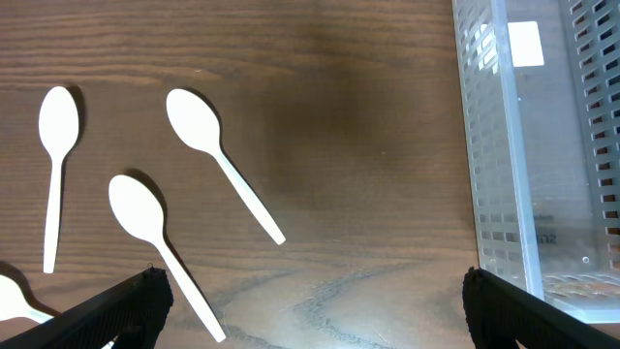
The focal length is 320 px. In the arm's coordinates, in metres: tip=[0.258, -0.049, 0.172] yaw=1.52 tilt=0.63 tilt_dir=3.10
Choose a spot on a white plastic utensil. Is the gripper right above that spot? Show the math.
White plastic utensil: at (59, 120)
Going straight down, the gripper lands at: (313, 249)
Offset right in the image ≈ -0.241 m
Offset up in the image ≈ 0.117 m
Image right, in the arm's axes = (cos(yaw), sin(yaw)) = (cos(1.52), sin(1.52)) = (0.051, 0.999)
Image up, in the arm's axes = (-sin(yaw), cos(yaw)) = (-0.999, 0.051)
Move = offset right × image right + offset up × image up = -0.241 × (0.051, 0.999) + 0.117 × (-0.999, 0.051) = (-0.129, -0.235) m
New position = tip + move = (0.258, -0.049) + (-0.129, -0.235) = (0.129, -0.284) m
Distance to move = √((-0.129)² + (-0.235)²) = 0.268 m
Lined up (within 0.02 m)? 0.268 ≥ 0.02, so no
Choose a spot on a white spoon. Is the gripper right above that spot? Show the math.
White spoon: at (192, 117)
Going straight down, the gripper lands at: (313, 249)
Offset right in the image ≈ -0.114 m
Offset up in the image ≈ 0.118 m
Image right, in the arm's axes = (cos(yaw), sin(yaw)) = (cos(1.52), sin(1.52)) = (0.051, 0.999)
Image up, in the arm's axes = (-sin(yaw), cos(yaw)) = (-0.999, 0.051)
Move = offset right × image right + offset up × image up = -0.114 × (0.051, 0.999) + 0.118 × (-0.999, 0.051) = (-0.124, -0.108) m
New position = tip + move = (0.258, -0.049) + (-0.124, -0.108) = (0.134, -0.157) m
Distance to move = √((-0.124)² + (-0.108)²) = 0.164 m
Lined up (within 0.02 m)? 0.164 ≥ 0.02, so no
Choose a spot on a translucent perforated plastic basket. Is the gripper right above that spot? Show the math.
Translucent perforated plastic basket: at (539, 67)
Going straight down, the gripper lands at: (313, 249)
Offset right in the image ≈ 0.212 m
Offset up in the image ≈ 0.168 m
Image right, in the arm's axes = (cos(yaw), sin(yaw)) = (cos(1.52), sin(1.52)) = (0.051, 0.999)
Image up, in the arm's axes = (-sin(yaw), cos(yaw)) = (-0.999, 0.051)
Move = offset right × image right + offset up × image up = 0.212 × (0.051, 0.999) + 0.168 × (-0.999, 0.051) = (-0.157, 0.220) m
New position = tip + move = (0.258, -0.049) + (-0.157, 0.220) = (0.101, 0.171) m
Distance to move = √((-0.157)² + 0.220²) = 0.270 m
Lined up (within 0.02 m)? 0.270 ≥ 0.02, so no
